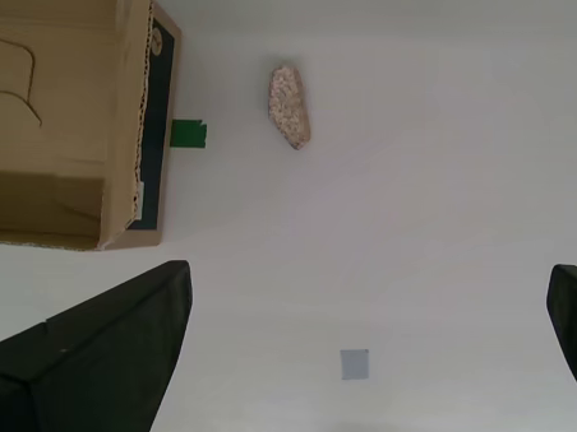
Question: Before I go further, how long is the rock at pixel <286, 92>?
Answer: 68 millimeters

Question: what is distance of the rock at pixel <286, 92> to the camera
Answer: 407 millimeters

